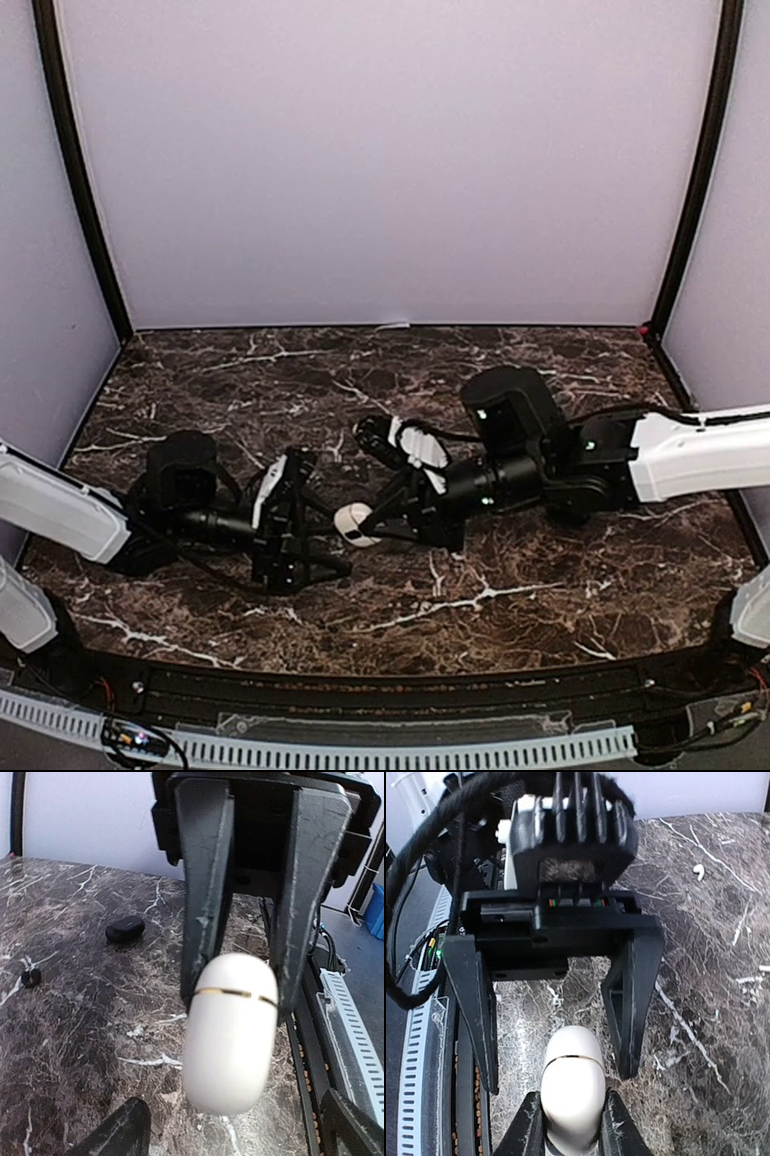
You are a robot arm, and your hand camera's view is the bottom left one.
What's the left-right separation from the fingertips to the white slotted strip near x=357, y=1044? -> Best guess: 6.4 inches to the right.
Check the distance from my fingertips to the charging case near x=227, y=1048. -> Looks like 2.0 inches.
Still short of the black pebble-shaped case near x=125, y=928 after the jaws advance 16 inches straight ahead? (yes/no) -> no
gripper to the black pebble-shaped case near x=125, y=928: go left or go right? -> Left!
